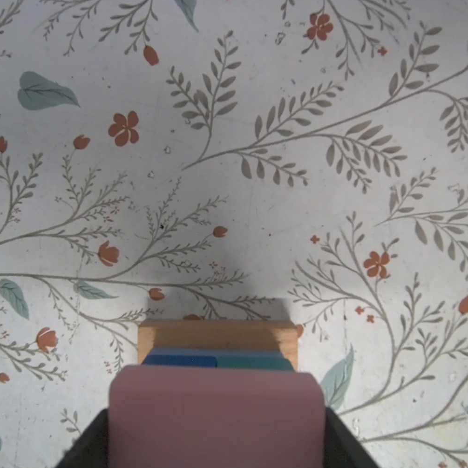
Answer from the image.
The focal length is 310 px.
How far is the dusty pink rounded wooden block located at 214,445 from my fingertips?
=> ~1 centimeter
